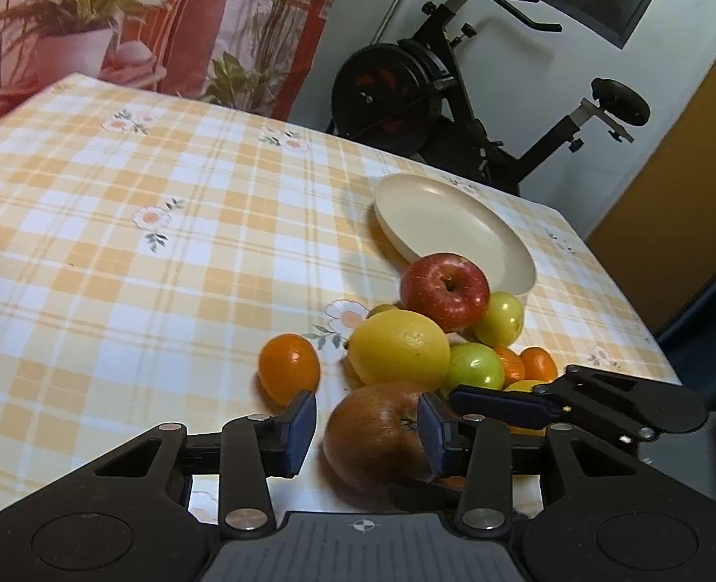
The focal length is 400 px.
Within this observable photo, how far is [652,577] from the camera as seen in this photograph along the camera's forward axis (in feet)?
0.115

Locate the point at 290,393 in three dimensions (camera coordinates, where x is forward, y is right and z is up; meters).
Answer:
(0.209, -0.036, -0.055)

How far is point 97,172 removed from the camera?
0.977 feet

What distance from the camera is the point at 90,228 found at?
0.253 m

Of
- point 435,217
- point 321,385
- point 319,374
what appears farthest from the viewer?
point 435,217

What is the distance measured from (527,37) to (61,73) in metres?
1.508

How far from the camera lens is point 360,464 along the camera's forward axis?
0.571 ft

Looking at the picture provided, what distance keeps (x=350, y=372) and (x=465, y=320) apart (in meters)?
0.091

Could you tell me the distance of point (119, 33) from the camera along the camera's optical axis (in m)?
0.464

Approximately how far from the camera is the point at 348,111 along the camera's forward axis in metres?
1.491

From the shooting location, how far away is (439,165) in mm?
1421

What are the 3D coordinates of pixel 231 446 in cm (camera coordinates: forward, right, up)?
(8.6, -3.0, -3.6)

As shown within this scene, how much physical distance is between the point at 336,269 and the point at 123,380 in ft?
0.623

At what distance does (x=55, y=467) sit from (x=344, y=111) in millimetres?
1584

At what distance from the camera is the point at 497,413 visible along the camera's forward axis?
191 millimetres

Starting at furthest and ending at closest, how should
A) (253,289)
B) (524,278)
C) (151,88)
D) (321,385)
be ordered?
1. (151,88)
2. (524,278)
3. (253,289)
4. (321,385)

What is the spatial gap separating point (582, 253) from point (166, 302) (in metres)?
0.631

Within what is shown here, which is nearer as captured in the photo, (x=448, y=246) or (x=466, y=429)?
(x=466, y=429)

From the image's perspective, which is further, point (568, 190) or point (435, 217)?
point (568, 190)

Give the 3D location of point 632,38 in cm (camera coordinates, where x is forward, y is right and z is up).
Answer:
(98.9, 98.8, 93.2)

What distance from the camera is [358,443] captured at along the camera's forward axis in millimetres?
175

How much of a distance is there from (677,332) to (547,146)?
68.8 cm
